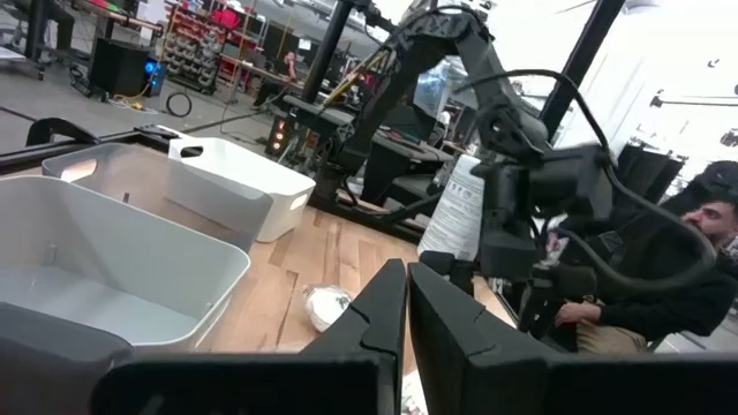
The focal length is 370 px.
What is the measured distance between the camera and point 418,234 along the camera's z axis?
85.2cm

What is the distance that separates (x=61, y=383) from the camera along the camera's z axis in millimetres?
190

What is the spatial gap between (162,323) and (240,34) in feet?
13.420

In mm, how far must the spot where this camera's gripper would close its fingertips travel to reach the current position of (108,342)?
196

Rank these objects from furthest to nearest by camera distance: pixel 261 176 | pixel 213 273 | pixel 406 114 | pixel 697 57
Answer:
1. pixel 697 57
2. pixel 406 114
3. pixel 261 176
4. pixel 213 273

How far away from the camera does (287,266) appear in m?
0.537

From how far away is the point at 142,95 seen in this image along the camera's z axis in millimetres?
3637

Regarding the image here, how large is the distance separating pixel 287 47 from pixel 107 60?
161.8 cm

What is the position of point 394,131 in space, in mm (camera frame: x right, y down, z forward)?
(84, -292, 1373)

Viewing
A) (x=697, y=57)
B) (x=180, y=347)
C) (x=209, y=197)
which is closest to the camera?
(x=180, y=347)

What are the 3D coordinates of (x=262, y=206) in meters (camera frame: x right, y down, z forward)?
(-0.149, -0.006, 0.506)

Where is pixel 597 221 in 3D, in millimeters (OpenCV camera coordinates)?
(228, 11, 375)

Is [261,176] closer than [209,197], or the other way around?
[209,197]

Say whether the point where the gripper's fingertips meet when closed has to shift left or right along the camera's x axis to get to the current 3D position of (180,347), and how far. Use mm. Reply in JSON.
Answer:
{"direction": "left", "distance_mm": 135}

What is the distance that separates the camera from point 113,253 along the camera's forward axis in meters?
0.372

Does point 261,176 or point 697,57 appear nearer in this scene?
point 261,176

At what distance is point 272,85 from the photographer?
3946mm

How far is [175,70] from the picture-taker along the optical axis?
391.0cm

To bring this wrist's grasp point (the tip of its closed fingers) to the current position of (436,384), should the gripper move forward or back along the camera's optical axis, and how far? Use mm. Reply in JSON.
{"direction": "back", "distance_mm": 33}

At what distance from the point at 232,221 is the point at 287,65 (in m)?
3.696

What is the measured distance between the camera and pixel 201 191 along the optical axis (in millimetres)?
514

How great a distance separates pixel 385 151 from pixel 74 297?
87.9 cm

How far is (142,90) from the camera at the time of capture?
3633mm

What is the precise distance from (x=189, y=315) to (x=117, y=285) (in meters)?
0.082

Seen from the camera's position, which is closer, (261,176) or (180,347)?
(180,347)

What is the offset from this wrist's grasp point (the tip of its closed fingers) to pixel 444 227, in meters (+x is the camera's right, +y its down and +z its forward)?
(0.128, 0.012, 0.602)

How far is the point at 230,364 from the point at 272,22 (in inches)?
168.85
